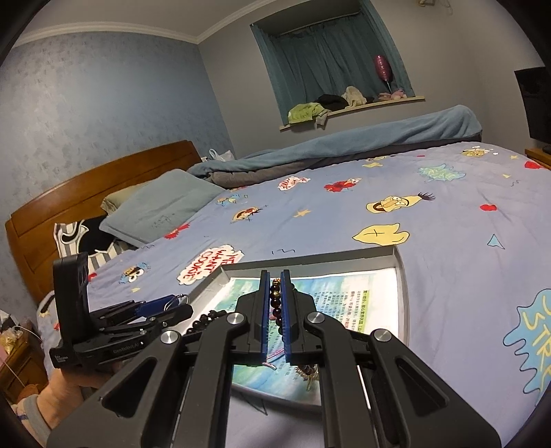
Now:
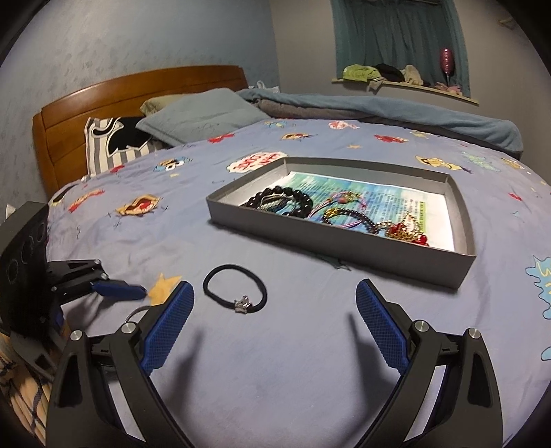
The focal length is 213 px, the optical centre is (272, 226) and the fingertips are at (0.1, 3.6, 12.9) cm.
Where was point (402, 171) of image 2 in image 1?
[341, 257]
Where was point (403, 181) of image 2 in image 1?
[345, 267]
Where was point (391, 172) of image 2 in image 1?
[330, 261]
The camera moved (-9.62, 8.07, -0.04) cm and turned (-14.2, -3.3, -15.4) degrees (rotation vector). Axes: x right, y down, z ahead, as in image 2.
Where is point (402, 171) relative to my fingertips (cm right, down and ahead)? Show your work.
Same point in image 1: (341, 257)
Lens distortion: too large to triangulate
Depth by eye: about 26.7 cm
Right of the camera: about 19.3 cm
Down from the camera: about -8.1 cm
From the fingertips = (right, down, depth) - fingertips = (19.3, -8.1, 26.7) - (0.1, 3.6, 12.9) = (19.2, -11.7, 13.8) cm
If I closed now, would that point be between the fingertips? no
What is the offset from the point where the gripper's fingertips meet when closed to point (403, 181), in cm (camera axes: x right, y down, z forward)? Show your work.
Same point in image 1: (345, 267)
Lens distortion: too large to triangulate
Depth by eye: about 27.0 cm
Right of the camera: about 19.7 cm
Down from the camera: about -6.7 cm
From the fingertips = (right, down, depth) - fingertips = (19.7, -6.7, 27.0) - (0.1, 3.6, 12.9) = (19.6, -10.3, 14.1) cm
If I closed now, would that point be between the fingertips? no
